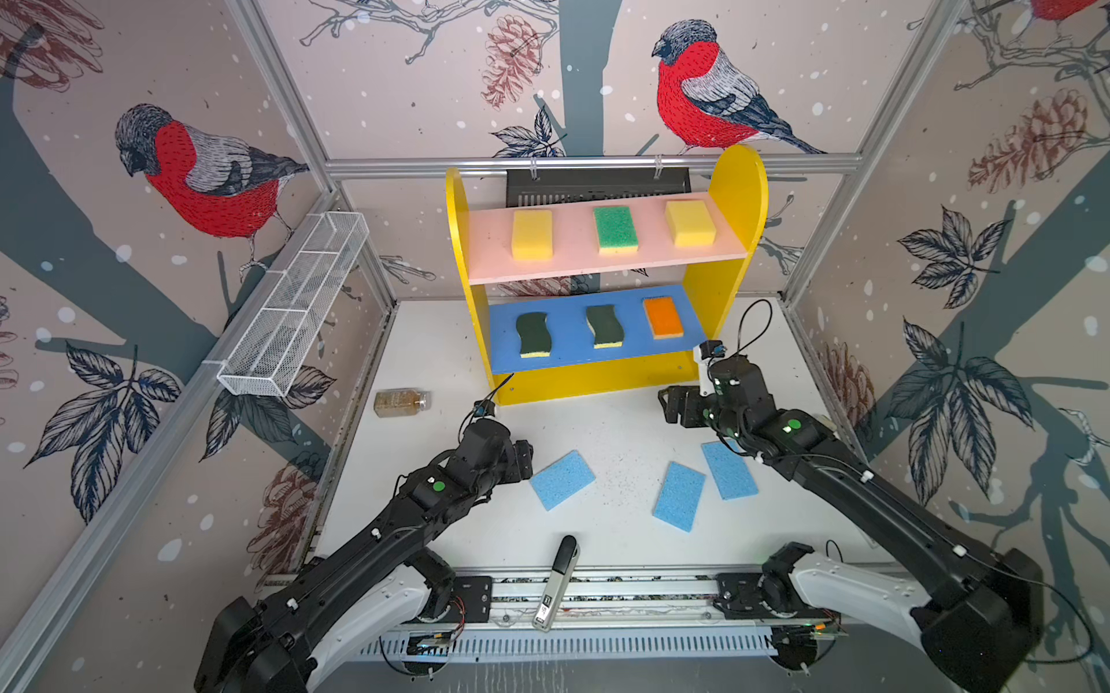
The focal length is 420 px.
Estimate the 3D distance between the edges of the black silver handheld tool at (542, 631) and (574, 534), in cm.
15.5
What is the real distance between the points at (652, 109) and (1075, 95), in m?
0.611
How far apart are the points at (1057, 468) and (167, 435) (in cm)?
119.2
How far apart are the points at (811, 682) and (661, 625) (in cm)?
24.2
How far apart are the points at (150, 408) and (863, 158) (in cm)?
135.9
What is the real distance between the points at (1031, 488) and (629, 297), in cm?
73.1
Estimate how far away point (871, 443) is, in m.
0.949
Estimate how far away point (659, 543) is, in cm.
81.5
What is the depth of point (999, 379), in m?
0.644
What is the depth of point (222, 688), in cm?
41.3
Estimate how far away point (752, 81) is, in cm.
84.6
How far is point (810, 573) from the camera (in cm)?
61.3
